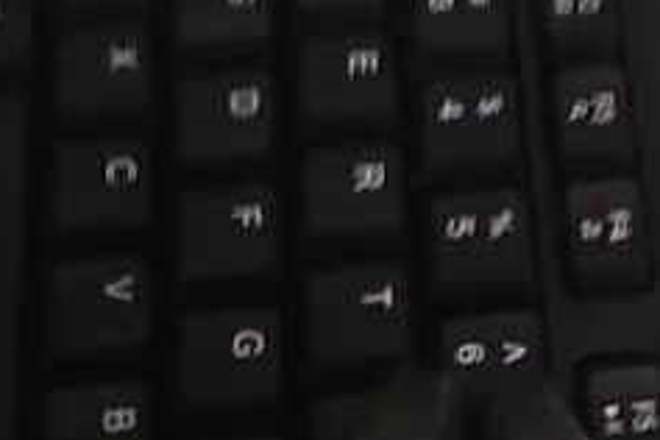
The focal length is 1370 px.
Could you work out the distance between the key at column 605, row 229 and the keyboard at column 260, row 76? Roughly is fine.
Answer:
0.06 metres
